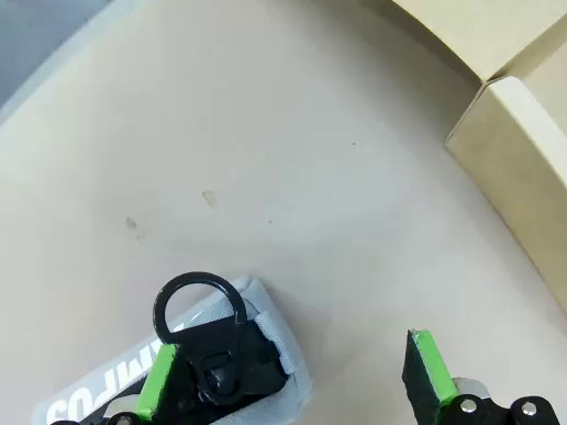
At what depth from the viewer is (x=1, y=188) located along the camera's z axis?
292 mm

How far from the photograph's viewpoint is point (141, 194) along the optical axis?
269 mm

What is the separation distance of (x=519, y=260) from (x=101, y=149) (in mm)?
308

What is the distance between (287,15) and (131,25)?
0.136 meters

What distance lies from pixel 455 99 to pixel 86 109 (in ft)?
0.926

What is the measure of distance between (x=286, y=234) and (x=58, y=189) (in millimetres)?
186

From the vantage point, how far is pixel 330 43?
0.270 metres

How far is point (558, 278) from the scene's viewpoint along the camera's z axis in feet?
0.639

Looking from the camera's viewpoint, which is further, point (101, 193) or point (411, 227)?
point (101, 193)

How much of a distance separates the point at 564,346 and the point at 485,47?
19.7 cm

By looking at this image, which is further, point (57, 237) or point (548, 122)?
point (57, 237)

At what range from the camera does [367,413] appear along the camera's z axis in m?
0.223

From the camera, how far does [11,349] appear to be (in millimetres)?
264

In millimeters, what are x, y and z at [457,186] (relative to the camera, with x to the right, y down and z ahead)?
(113, -18, 240)

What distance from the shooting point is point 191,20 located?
291mm

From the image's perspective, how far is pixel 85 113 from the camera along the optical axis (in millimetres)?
290

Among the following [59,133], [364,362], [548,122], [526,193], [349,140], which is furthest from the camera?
[59,133]

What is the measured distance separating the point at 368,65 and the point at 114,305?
0.246 metres

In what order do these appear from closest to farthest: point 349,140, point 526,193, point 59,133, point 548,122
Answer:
point 548,122, point 526,193, point 349,140, point 59,133

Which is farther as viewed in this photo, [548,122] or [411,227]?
[411,227]

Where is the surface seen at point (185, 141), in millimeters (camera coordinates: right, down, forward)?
(-69, -51, 272)

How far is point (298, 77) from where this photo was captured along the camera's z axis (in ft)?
0.880

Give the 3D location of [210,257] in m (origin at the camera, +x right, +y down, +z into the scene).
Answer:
(-0.047, 0.029, 0.254)
